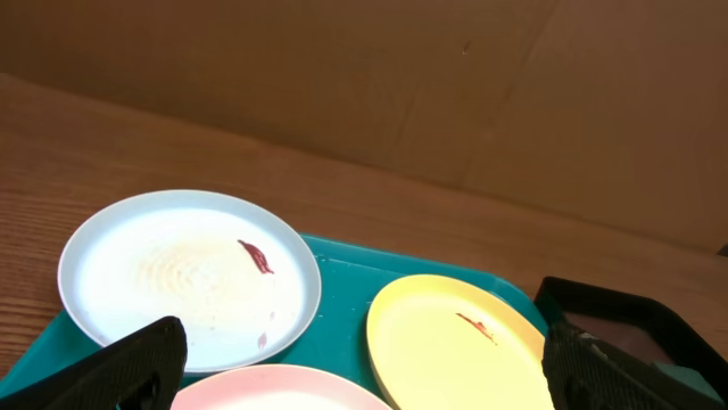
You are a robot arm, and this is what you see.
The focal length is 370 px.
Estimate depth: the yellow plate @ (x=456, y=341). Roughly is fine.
13 inches
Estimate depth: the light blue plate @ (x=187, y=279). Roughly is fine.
12 inches
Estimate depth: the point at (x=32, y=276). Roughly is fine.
10 inches
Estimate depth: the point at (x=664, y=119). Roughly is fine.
25 inches
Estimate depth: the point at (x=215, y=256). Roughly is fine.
13 inches
